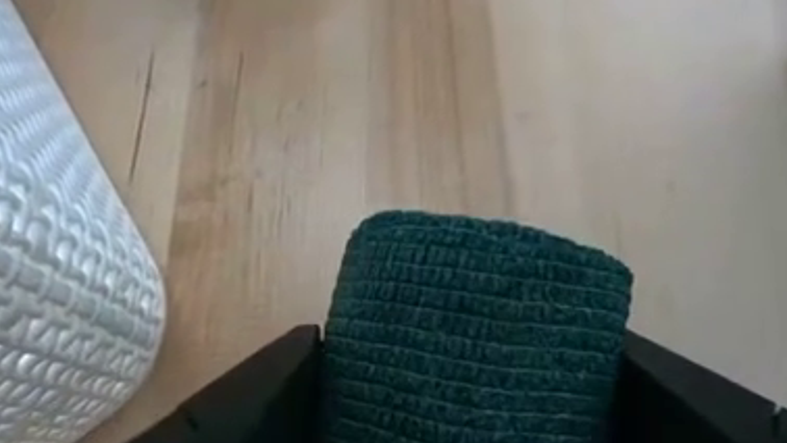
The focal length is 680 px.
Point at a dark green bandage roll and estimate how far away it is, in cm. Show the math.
Pixel: (477, 319)
Edge pixels: (323, 399), (607, 429)
Size in the image = √((607 - 323)² + (429 - 399)²) = 286 px
Real size ≈ 4.0 cm
Distance from the camera = focal length · real size / size in the image = 680 · 4.0 / 286 = 9.5 cm
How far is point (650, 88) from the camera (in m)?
0.15
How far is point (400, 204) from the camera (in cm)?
14.5
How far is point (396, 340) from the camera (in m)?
0.10
